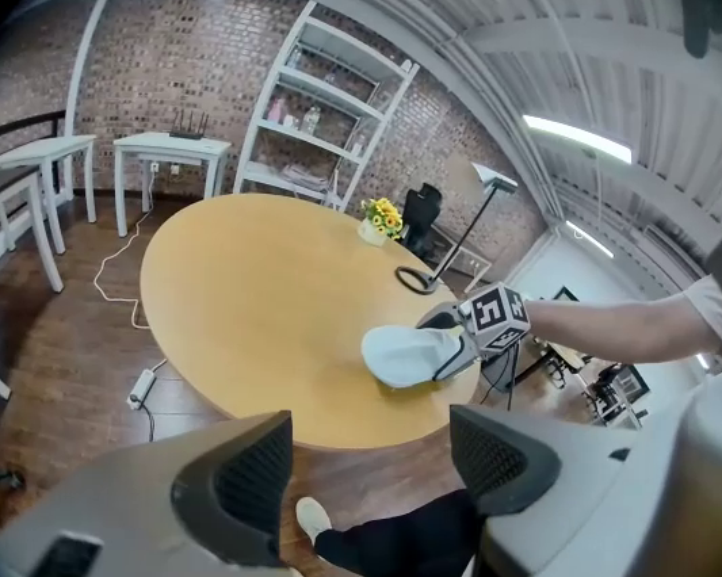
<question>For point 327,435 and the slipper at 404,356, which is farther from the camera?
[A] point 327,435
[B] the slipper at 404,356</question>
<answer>B</answer>
